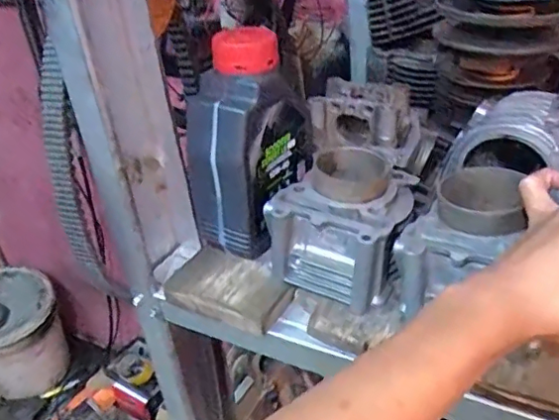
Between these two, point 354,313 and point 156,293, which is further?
point 156,293

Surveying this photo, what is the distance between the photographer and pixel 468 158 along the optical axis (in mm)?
526

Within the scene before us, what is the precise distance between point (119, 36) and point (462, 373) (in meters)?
0.352

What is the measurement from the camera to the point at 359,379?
12.26 inches

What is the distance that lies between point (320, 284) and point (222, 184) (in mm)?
117

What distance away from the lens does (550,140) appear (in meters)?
0.481

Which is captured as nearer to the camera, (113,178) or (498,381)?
(498,381)

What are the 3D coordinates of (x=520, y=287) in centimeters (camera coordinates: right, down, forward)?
(13.6, 4.4, 32.4)

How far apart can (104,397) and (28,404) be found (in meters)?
0.270

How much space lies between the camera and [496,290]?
0.327 metres

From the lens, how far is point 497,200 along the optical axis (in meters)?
0.464

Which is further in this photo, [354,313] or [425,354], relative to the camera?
[354,313]

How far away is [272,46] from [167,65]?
156 millimetres

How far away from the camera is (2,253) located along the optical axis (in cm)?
186.0

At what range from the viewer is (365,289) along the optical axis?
0.453 metres

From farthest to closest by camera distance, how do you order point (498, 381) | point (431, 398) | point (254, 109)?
point (254, 109) → point (498, 381) → point (431, 398)

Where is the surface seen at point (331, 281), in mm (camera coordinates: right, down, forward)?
(43, 59, 473)

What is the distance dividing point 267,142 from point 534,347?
0.845ft

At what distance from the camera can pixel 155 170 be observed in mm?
523

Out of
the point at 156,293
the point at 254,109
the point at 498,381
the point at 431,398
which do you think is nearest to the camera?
the point at 431,398

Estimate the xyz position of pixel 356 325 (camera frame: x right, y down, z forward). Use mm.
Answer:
(60, 91, 452)

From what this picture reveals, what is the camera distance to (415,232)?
435 millimetres

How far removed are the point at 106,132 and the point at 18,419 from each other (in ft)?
5.130
